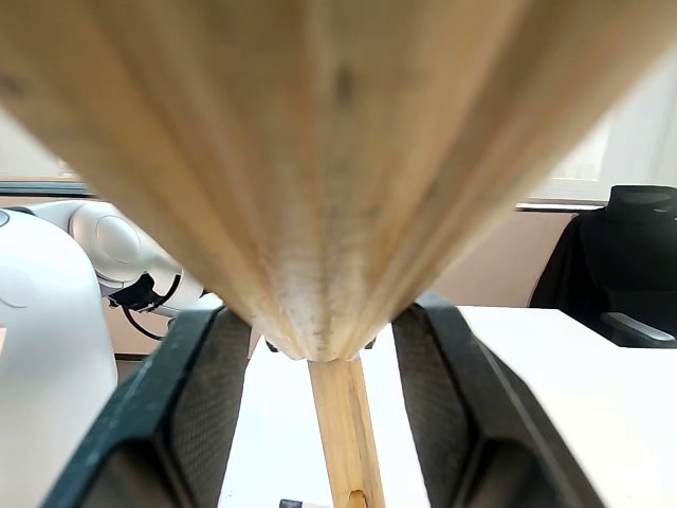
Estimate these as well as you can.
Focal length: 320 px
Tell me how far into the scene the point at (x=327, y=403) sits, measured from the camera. 4.8 inches.
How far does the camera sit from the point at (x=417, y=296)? 3.1 inches.
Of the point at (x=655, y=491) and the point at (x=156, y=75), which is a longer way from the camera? The point at (x=655, y=491).
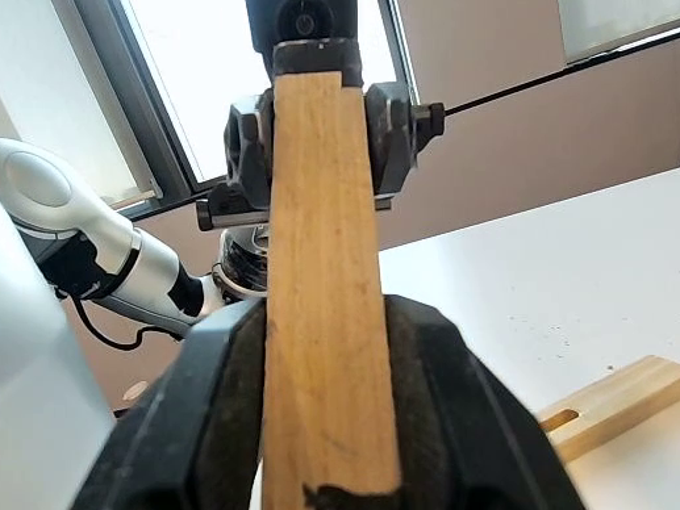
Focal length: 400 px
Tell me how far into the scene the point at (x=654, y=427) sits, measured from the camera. 10.6 inches.
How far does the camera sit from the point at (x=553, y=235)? 25.1 inches.
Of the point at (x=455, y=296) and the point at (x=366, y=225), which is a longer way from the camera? The point at (x=455, y=296).
